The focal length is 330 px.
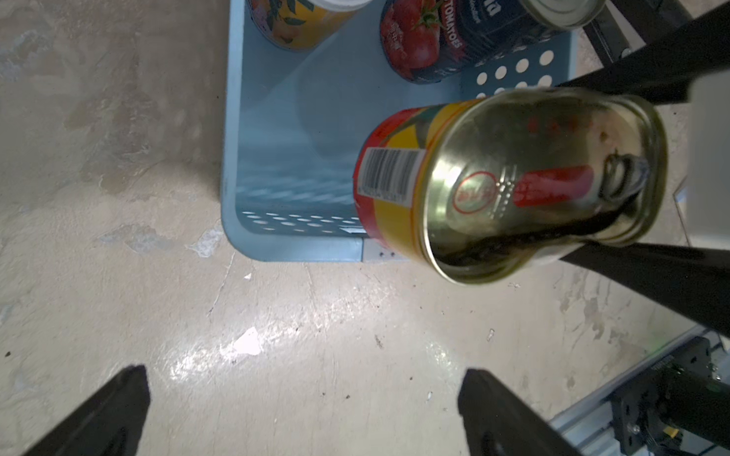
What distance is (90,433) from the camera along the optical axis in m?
0.066

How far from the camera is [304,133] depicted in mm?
220

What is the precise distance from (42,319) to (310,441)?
188 millimetres

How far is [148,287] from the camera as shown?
0.599 ft

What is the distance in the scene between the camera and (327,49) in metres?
0.221

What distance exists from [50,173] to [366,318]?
221 mm

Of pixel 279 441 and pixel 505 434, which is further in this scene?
pixel 279 441

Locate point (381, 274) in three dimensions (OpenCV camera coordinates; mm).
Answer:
(10, 33, 268)

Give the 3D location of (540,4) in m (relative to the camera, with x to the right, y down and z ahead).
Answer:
(0.083, -0.101, 0.167)

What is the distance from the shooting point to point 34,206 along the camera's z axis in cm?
15.0

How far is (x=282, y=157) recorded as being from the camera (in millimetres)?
214

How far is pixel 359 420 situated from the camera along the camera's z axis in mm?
271

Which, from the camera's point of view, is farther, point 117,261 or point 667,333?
point 667,333

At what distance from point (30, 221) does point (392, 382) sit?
26.4cm

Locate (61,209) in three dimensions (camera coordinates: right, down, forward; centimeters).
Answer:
(-16.4, -0.9, 15.6)

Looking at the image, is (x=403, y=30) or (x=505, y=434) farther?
(x=403, y=30)

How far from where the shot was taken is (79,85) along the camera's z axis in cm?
15.3

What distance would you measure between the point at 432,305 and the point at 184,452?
205mm

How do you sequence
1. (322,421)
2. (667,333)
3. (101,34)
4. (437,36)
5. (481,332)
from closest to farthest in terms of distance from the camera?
(101,34) < (437,36) < (322,421) < (481,332) < (667,333)

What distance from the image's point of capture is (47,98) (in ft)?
0.480

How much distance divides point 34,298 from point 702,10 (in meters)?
0.750

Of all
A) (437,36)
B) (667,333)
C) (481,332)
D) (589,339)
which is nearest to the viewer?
(437,36)

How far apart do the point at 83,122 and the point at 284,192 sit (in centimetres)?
12.0
